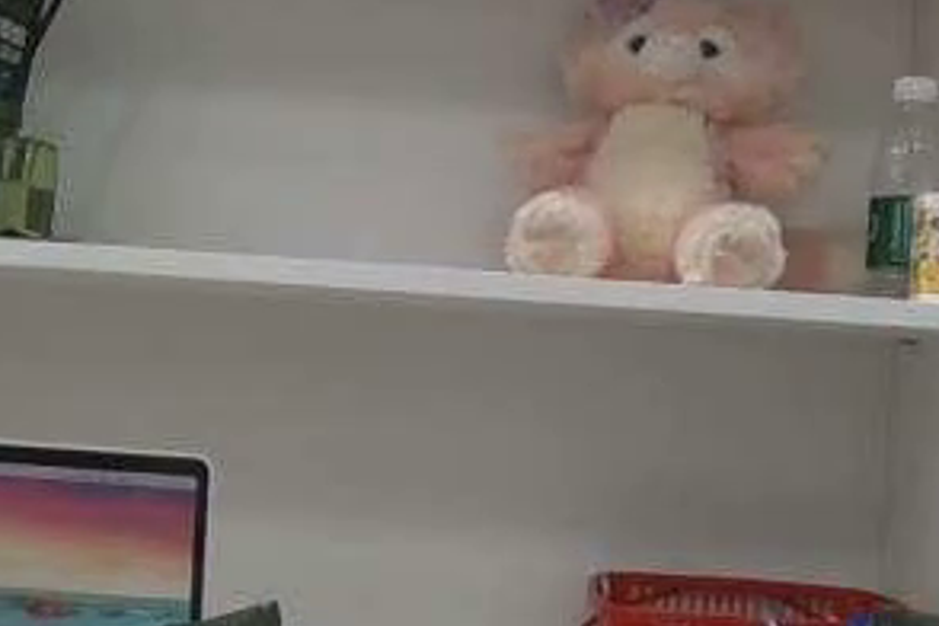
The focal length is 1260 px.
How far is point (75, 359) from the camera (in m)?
1.09
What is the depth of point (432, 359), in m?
1.09
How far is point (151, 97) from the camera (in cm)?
109.6
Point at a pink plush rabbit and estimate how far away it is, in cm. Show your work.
Position in the image: (656, 190)
Opposite edges: (583, 121), (819, 163)
Size in pixels = √((819 − 583)² + (163 − 121)²) = 240 px
Real size ≈ 18.8 cm
Distance from the camera = focal length × real size / size in pixels = 1260 × 18.8 / 240 = 98.7 cm
